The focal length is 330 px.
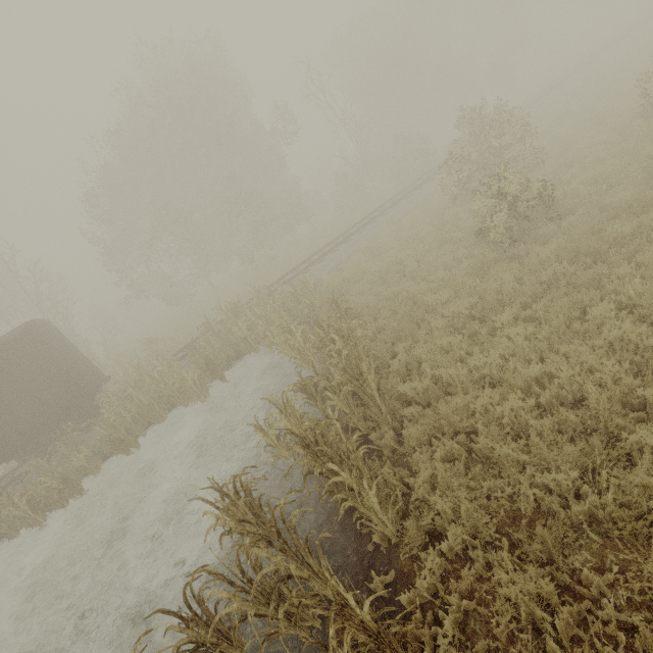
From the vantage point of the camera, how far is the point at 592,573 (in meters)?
3.29

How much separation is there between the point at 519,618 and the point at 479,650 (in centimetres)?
56

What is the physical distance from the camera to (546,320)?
6.62 meters

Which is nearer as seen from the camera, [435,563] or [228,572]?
[435,563]

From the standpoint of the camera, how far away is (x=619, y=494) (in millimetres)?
3662

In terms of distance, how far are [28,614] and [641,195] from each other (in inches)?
705

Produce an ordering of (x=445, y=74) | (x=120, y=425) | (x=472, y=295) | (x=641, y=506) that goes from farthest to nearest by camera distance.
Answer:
(x=445, y=74) → (x=120, y=425) → (x=472, y=295) → (x=641, y=506)

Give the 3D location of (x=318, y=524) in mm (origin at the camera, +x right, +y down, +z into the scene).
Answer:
(-133, 3459, 5691)

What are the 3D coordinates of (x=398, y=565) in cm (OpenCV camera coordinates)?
(99, 330, 450)

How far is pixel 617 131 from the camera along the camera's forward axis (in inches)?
472

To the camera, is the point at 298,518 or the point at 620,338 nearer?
the point at 620,338

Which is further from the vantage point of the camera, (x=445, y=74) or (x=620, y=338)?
(x=445, y=74)

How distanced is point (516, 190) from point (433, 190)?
11447 mm

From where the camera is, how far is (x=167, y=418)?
13094 mm

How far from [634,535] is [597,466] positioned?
0.71m

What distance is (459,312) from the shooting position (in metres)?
7.83

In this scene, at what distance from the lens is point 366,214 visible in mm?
22891

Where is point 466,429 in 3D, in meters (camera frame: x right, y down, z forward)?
(2.34, 1.71, 5.45)

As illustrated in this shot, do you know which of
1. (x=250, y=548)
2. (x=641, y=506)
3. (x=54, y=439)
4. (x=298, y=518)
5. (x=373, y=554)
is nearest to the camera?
(x=641, y=506)

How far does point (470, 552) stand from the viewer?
3994 millimetres

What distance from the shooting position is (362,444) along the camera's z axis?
6645 mm
